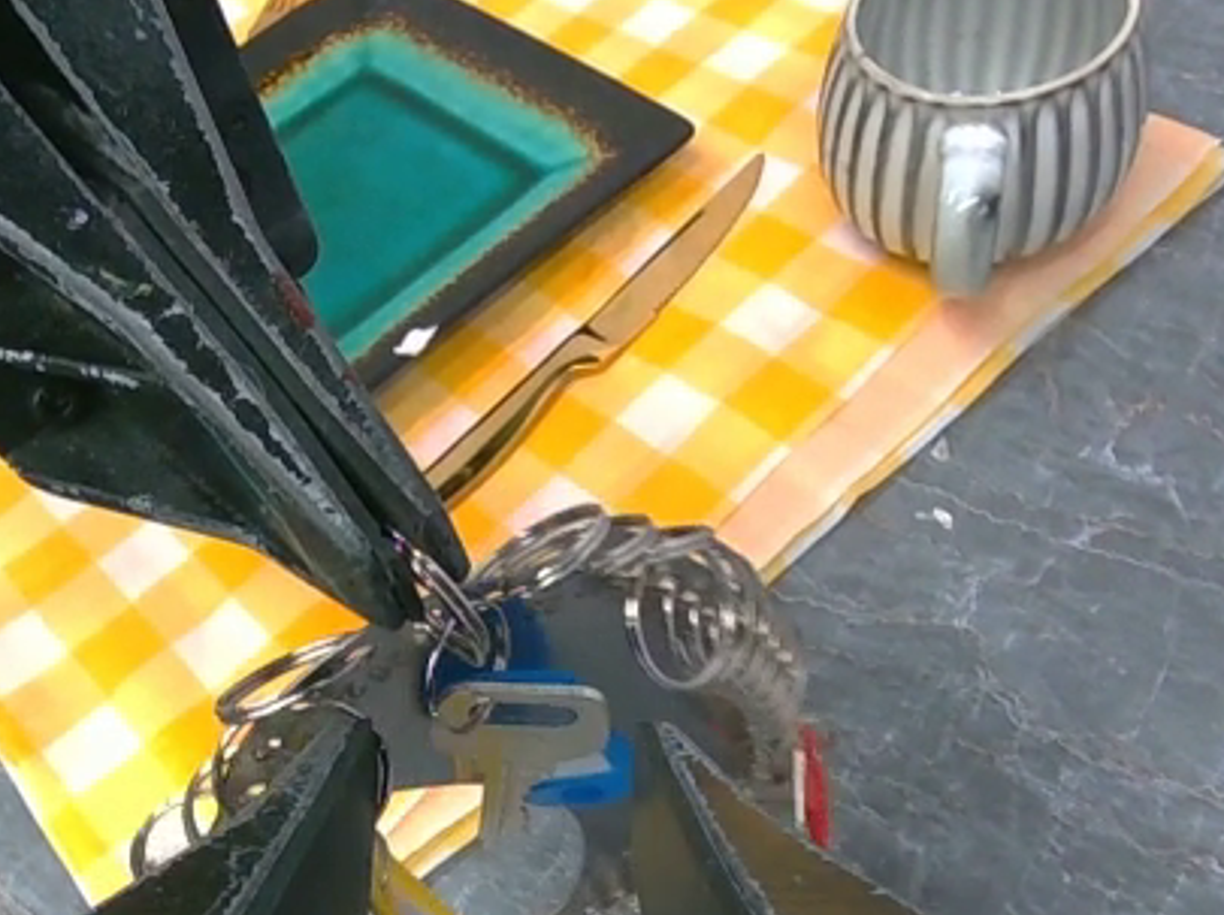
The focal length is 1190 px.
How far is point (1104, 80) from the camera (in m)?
0.335
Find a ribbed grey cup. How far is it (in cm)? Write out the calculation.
Pixel: (986, 104)
Endpoints: (820, 108), (1146, 108)
Size in the image = 1146 − 820 = 326 px
True size ≈ 9.6 cm
Depth = focal length × true size ÷ size in the image = 1190 × 9.6 ÷ 326 = 35.0 cm
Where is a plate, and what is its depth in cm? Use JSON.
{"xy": [448, 146], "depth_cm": 47.6}
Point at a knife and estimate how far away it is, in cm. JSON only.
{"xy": [657, 282], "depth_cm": 42.5}
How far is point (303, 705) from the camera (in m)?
0.149
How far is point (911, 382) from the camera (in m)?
0.379
